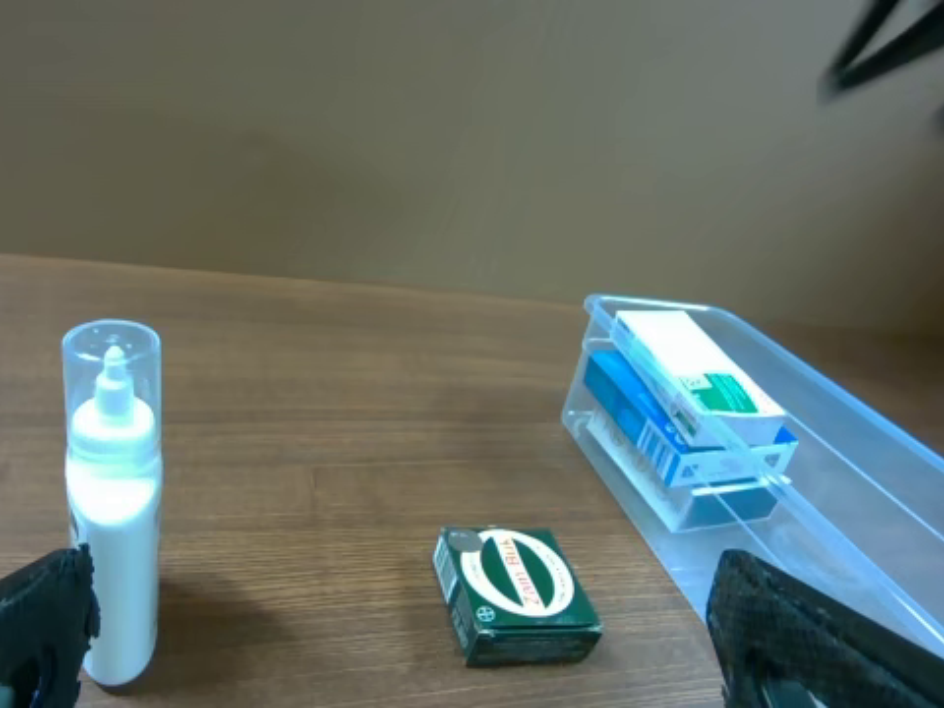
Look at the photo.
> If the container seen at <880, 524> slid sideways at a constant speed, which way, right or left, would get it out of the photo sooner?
right
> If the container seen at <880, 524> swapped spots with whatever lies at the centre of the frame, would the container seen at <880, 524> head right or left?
left
